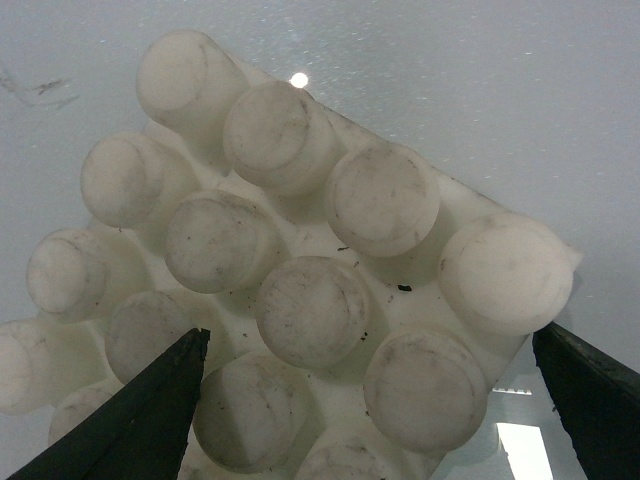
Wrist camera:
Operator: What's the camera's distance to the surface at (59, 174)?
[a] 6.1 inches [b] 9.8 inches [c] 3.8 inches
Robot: [a]
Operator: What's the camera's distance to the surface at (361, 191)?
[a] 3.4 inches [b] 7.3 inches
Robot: [a]
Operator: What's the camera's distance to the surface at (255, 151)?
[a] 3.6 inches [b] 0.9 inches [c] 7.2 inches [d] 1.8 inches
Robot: [a]
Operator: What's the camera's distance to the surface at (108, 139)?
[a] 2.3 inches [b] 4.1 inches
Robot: [b]
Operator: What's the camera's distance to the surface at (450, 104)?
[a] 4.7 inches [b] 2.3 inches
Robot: [a]
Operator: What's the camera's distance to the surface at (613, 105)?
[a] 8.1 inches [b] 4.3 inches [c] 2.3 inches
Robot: [b]
